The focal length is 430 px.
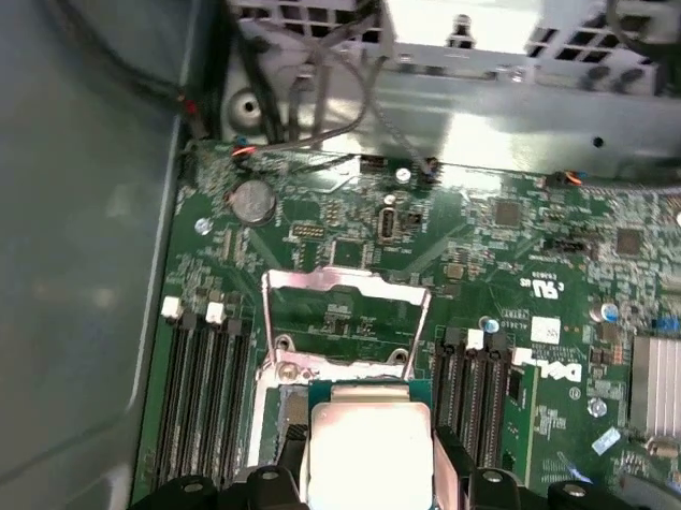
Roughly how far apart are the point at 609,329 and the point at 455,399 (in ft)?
0.26

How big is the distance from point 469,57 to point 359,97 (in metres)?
0.10

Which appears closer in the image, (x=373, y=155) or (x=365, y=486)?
(x=365, y=486)

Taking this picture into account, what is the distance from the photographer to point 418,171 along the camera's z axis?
20.8cm

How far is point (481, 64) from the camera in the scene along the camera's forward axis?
0.14 meters

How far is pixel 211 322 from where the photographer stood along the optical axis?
19.0 cm

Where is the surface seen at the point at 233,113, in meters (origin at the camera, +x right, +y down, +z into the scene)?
(-0.058, -0.077, 0.231)

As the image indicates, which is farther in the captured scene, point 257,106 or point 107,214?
point 257,106

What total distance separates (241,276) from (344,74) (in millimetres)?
121

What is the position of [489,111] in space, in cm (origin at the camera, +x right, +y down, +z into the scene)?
(7.8, -7.6, 22.4)

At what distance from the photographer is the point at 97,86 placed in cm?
14.7

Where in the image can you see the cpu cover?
[347,278]

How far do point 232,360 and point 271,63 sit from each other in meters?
0.16

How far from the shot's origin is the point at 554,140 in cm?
22.1

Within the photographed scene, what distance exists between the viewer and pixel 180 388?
20.0cm

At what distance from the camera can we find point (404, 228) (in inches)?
8.07

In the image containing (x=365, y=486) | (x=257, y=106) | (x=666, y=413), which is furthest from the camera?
(x=257, y=106)

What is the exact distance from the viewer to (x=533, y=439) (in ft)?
0.64
